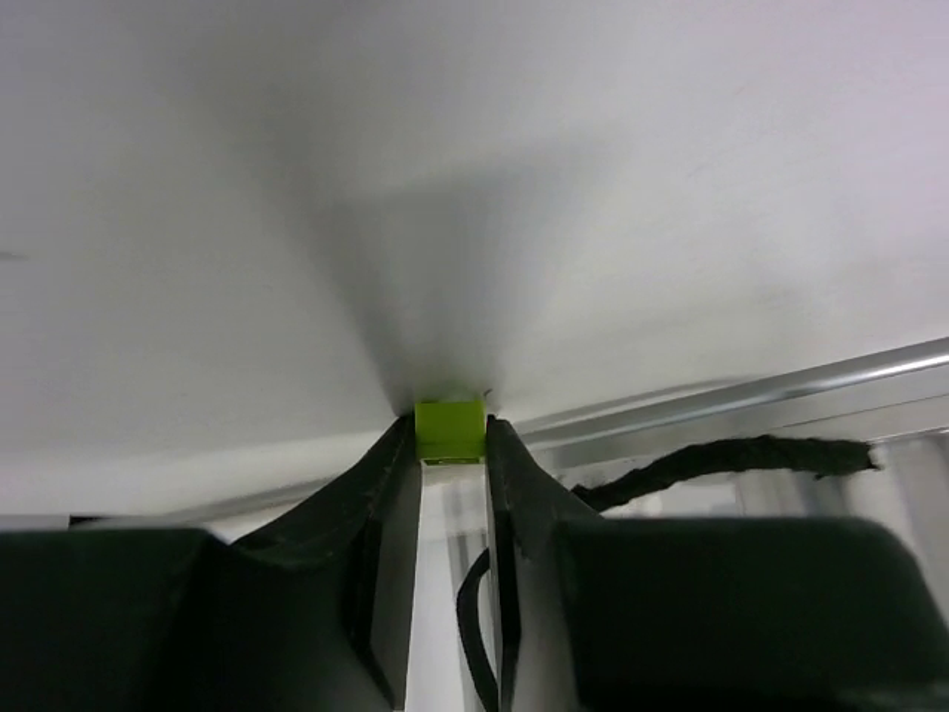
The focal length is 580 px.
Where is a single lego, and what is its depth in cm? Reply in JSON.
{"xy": [448, 427], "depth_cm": 13.4}
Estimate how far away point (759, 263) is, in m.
0.084
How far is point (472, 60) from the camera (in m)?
0.044
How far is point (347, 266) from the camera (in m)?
0.070
